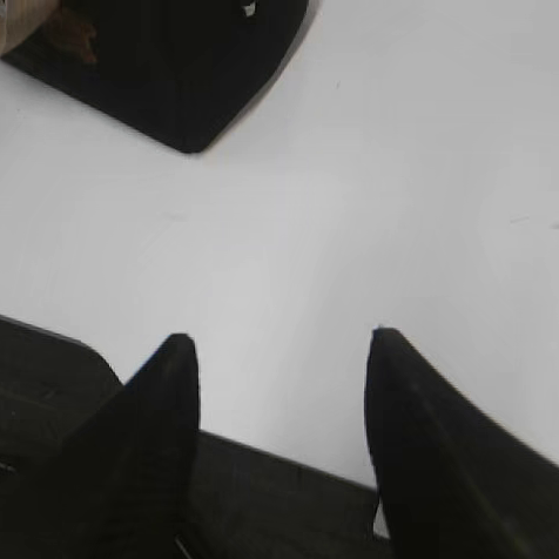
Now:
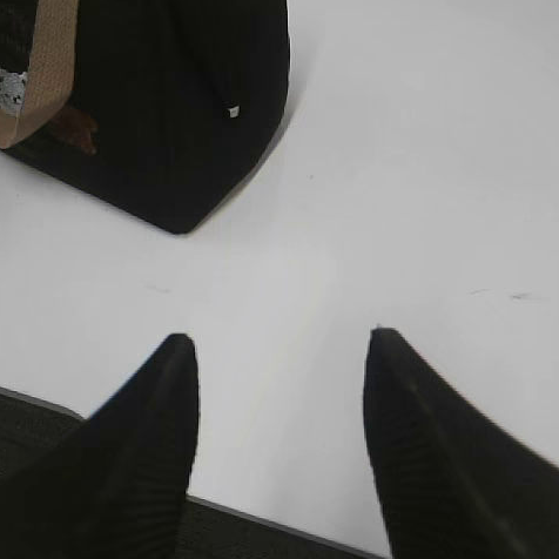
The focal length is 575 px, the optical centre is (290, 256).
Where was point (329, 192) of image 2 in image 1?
[358, 103]
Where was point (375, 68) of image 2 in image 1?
out of view
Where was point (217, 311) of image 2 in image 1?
[233, 239]
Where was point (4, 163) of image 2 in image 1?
[1, 71]
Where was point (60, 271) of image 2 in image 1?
[67, 193]
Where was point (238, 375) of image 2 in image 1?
[256, 308]
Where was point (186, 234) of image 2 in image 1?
[198, 153]
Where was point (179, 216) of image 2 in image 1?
[190, 135]
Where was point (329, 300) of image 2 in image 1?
[354, 228]
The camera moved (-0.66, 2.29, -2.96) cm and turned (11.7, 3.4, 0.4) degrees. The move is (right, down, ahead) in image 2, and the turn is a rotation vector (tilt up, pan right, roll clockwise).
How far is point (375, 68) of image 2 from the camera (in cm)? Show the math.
Same point in image 1: out of view, so can't triangulate
Depth by eye: about 41.3 cm
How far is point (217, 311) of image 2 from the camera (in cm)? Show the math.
Same point in image 1: (233, 239)
Lens distortion: small
Without the rotation = (233, 239) rotated by (-11.7, -3.4, -0.4) degrees = (197, 358)
Shift in y = 358 - 311 = 47 px
Pixels from centre = 358 - 256 = 102 px
Depth = (focal length * move down - pixels from centre * move ahead) / shift = (575 * 2.29 - 102 * (-2.96)) / 47 = (1316.75 - (-301.92)) / 47 = 1618.67 / 47 = 34.4 cm
